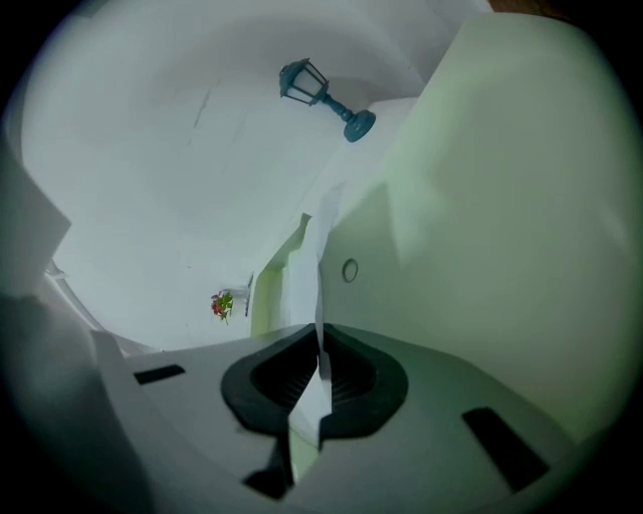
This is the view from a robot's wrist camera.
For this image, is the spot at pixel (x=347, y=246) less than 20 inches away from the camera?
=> yes
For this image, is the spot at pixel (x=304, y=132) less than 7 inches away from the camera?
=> no
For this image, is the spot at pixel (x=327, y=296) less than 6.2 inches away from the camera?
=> no
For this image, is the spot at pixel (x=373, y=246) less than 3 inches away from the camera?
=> no
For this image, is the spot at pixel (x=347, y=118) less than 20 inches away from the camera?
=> yes
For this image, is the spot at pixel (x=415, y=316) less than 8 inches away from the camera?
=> yes
